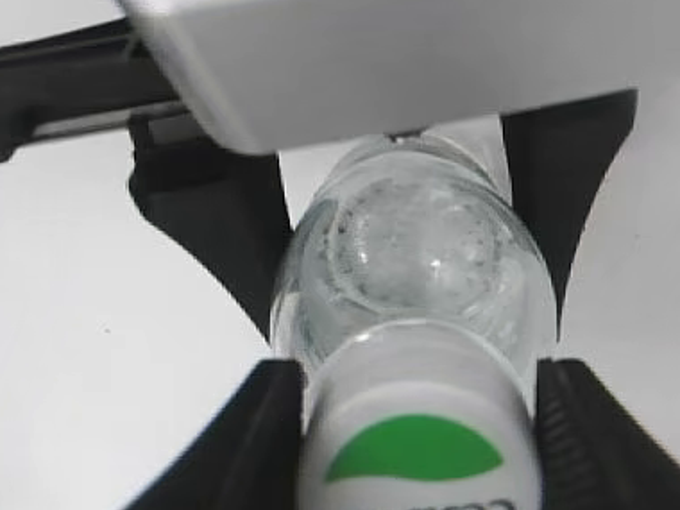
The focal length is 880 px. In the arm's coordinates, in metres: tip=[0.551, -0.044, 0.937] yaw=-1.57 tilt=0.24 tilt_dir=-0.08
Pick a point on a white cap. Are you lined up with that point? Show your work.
White cap: at (416, 493)
Where the gripper would land: (421, 428)
Offset right in the image ≈ -0.002 m
Offset up in the image ≈ -0.001 m
Image right, in the arm's axes = (cos(yaw), sin(yaw)) = (cos(-1.57), sin(-1.57)) = (0.001, -1.000)
Image up, in the arm's axes = (-sin(yaw), cos(yaw)) = (1.000, 0.001)
Move = offset right × image right + offset up × image up = -0.002 × (0.001, -1.000) + (-0.001) × (1.000, 0.001) = (-0.001, 0.002) m
Goal = tip + move = (0.551, -0.044) + (-0.001, 0.002) = (0.550, -0.042) m
Length of the move = √((-0.001)² + 0.002²) = 0.002 m
Lined up (within 0.02 m)? 0.002 < 0.02, so yes
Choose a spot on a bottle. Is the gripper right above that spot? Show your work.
Bottle: at (416, 251)
Where the gripper would land: (421, 428)
Offset right in the image ≈ 0.000 m
Offset up in the image ≈ 0.017 m
Image right, in the arm's axes = (cos(yaw), sin(yaw)) = (cos(-1.57), sin(-1.57)) = (0.001, -1.000)
Image up, in the arm's axes = (-sin(yaw), cos(yaw)) = (1.000, 0.001)
Move = offset right × image right + offset up × image up = 0.000 × (0.001, -1.000) + 0.017 × (1.000, 0.001) = (0.017, 0.000) m
Goal = tip + move = (0.551, -0.044) + (0.017, 0.000) = (0.568, -0.044) m
Length of the move = √(0.017² + 0.000²) = 0.017 m
Lined up (within 0.02 m)? 0.017 < 0.02, so yes
